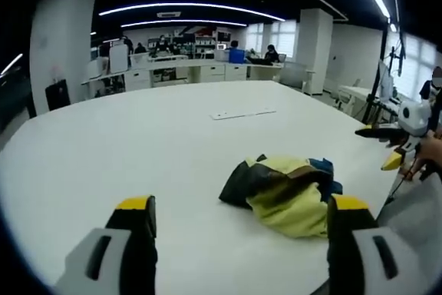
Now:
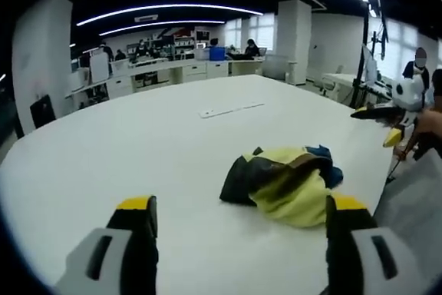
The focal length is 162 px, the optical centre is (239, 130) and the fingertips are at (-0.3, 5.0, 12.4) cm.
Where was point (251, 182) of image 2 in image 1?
[250, 186]
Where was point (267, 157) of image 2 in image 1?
[267, 165]
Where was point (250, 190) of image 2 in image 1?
[248, 195]
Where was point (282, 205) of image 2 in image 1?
[276, 212]
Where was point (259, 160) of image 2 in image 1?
[259, 166]
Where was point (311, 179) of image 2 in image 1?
[307, 191]
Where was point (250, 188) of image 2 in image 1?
[249, 192]
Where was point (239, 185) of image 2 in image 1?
[239, 188]
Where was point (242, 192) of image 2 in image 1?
[241, 195]
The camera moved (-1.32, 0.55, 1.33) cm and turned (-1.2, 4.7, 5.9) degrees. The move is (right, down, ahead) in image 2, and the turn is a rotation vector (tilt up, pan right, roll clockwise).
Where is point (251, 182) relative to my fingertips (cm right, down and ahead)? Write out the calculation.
In image 1: (250, 186)
Lens distortion: too large to triangulate
Estimated depth ~ 25.2 cm
Right of the camera ~ 1.9 cm
Down from the camera ~ 8.3 cm
Offset = (right, down, depth) - fingertips = (1.9, 8.3, 25.2) - (-0.3, 5.0, 12.4) = (2.2, 3.3, 12.8) cm
Between the fingers? no
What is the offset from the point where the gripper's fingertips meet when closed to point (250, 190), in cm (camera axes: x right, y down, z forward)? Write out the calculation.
In image 1: (248, 195)
Lens distortion: small
Without the rotation = (248, 195) rotated by (1.2, -4.7, -5.9) degrees = (241, 190)
Shift in x = 241 - 250 = -9 px, too small to triangulate
Estimated depth ~ 25.6 cm
Right of the camera ~ 1.8 cm
Down from the camera ~ 10.0 cm
Offset = (right, down, depth) - fingertips = (1.8, 10.0, 25.6) - (-0.3, 5.0, 12.4) = (2.1, 5.0, 13.2) cm
Between the fingers? no
